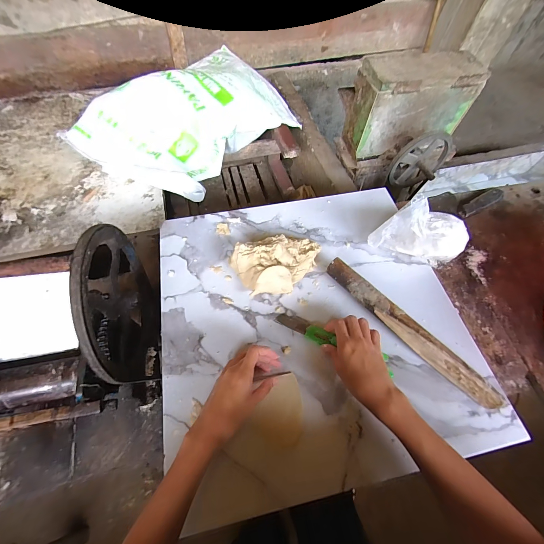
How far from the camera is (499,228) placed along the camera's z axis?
1.960ft

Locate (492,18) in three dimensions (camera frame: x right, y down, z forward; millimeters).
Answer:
(1000, -1150, 1247)

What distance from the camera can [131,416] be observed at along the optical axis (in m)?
0.582

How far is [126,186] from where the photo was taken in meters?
0.884

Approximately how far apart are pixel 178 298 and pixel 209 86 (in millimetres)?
714

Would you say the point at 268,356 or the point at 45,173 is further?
the point at 45,173

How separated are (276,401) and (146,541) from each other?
0.637ft

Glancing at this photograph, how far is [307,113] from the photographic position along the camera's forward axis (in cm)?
111.3

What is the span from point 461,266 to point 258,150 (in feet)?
2.667

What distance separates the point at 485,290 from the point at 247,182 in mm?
916

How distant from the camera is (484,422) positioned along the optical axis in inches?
15.36

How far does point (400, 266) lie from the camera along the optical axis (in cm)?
51.4

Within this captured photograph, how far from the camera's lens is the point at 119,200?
0.861 m

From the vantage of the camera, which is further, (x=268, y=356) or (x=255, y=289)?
(x=255, y=289)

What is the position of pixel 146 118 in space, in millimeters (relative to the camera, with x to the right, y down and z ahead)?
(-379, -466, 833)

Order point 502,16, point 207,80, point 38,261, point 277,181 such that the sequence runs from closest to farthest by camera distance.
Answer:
point 38,261
point 207,80
point 277,181
point 502,16

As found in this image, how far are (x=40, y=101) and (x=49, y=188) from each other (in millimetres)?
484

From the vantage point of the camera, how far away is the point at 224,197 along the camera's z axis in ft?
3.652

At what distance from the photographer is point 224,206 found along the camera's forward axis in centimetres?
110.0

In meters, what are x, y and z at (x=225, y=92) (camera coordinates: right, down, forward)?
(-0.141, -0.547, 0.838)

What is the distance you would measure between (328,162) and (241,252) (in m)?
0.680

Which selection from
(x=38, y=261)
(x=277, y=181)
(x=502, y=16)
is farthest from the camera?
(x=502, y=16)
